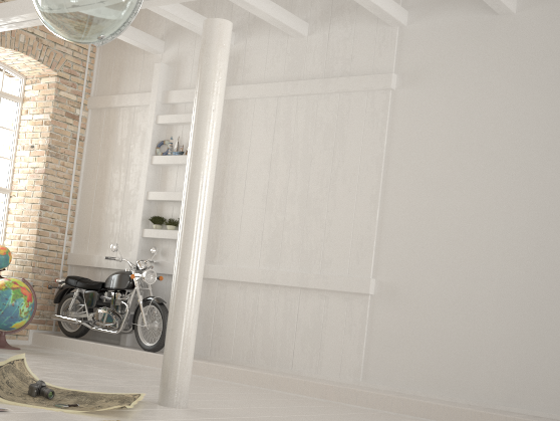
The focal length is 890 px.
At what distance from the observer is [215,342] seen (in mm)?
10808

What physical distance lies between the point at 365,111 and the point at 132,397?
4.74 meters

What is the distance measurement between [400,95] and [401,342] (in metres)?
2.65

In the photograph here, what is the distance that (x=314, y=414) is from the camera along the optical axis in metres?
7.85

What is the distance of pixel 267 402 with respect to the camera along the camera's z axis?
8.33 meters

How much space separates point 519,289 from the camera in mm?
9064

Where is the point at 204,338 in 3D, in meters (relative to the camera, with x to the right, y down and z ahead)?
(-0.92, 1.56, 10.91)

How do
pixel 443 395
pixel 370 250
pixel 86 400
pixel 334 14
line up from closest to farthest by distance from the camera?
1. pixel 86 400
2. pixel 443 395
3. pixel 370 250
4. pixel 334 14

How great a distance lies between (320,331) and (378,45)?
3.22 meters

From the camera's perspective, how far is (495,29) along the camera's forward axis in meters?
9.62

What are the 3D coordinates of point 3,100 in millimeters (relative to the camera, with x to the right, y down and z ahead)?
(-3827, -1534, 12089)

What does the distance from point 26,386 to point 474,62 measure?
5702mm

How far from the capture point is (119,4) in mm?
3860

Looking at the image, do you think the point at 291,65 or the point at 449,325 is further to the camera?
the point at 291,65

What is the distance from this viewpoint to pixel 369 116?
10191 mm

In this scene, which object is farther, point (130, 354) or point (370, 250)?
point (130, 354)

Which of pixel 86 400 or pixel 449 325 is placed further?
pixel 449 325

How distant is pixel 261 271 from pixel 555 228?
127 inches

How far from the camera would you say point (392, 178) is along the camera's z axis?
9947mm

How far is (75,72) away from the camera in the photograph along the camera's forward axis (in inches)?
485

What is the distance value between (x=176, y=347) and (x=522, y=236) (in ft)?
12.8

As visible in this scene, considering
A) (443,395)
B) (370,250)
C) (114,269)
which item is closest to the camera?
(443,395)

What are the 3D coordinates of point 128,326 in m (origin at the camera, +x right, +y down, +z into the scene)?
(-1.91, 1.47, 11.20)
